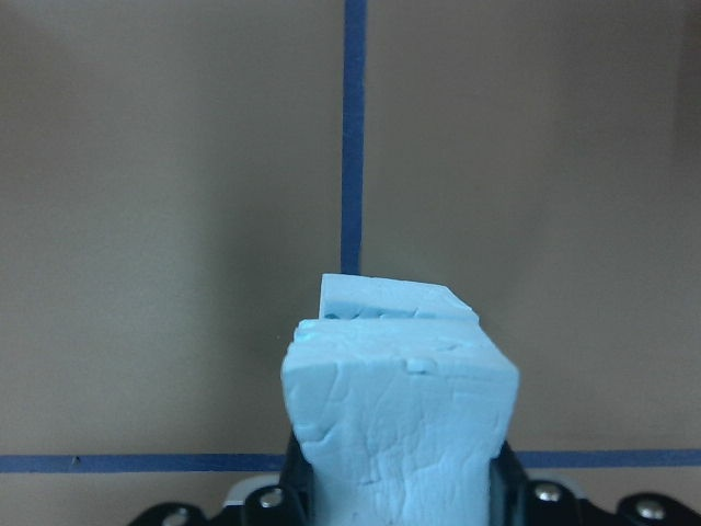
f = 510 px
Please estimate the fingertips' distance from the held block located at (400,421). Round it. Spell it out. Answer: Two centimetres.
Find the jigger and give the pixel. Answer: Not found.
